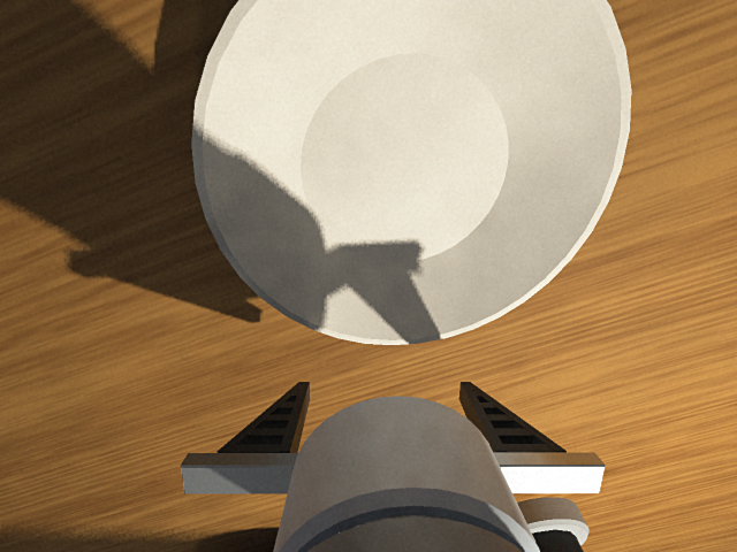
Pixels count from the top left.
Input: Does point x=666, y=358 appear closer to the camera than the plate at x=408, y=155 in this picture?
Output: no
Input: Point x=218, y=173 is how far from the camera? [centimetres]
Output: 11.6
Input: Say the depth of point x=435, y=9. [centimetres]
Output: 10.6
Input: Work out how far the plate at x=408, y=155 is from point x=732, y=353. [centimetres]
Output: 24.5
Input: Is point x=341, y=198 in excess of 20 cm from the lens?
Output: no
